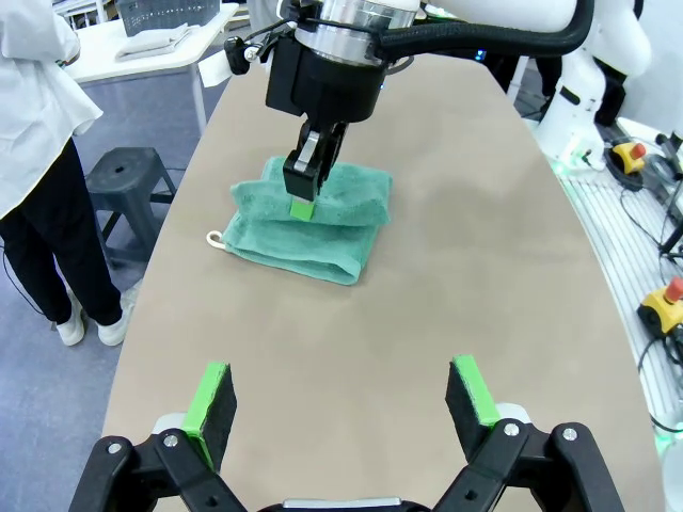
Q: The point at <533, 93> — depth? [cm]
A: Roughly 239.2 cm from the viewpoint.
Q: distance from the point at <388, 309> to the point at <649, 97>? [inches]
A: About 129.6 in apart.
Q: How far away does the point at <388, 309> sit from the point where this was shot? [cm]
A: About 40.8 cm.
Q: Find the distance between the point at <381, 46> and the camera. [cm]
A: 25.5 cm or so.
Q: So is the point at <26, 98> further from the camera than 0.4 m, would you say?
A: Yes
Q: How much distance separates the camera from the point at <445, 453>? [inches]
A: Maybe 12.4 in.
